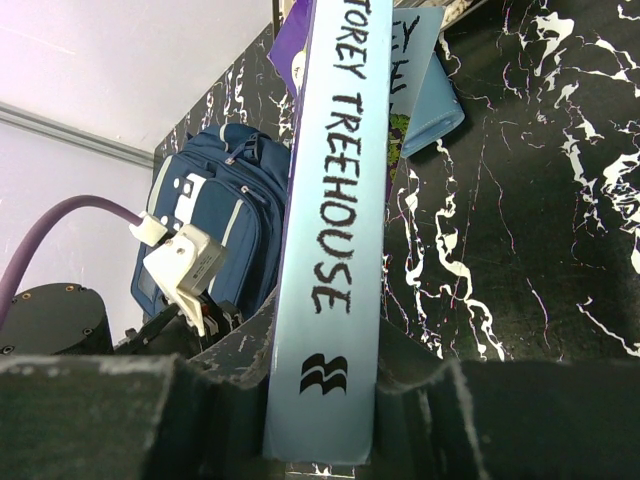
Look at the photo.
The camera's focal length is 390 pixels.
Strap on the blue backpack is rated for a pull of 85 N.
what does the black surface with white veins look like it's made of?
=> It looks like marble or a marble-patterned material.
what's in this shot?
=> A dark gripper holds a light blue book with TREEHOUSE on its spine over a black, white-veined surface, with a blue backpack and other items behind it.
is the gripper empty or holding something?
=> holding something
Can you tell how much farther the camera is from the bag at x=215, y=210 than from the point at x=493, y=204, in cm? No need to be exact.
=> 14 centimetres
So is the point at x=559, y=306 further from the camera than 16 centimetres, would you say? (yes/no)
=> Yes
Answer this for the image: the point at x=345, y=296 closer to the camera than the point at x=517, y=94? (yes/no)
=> Yes
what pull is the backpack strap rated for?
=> The backpack strap is rated for 85 N.
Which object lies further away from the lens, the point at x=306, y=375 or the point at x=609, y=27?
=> The point at x=609, y=27
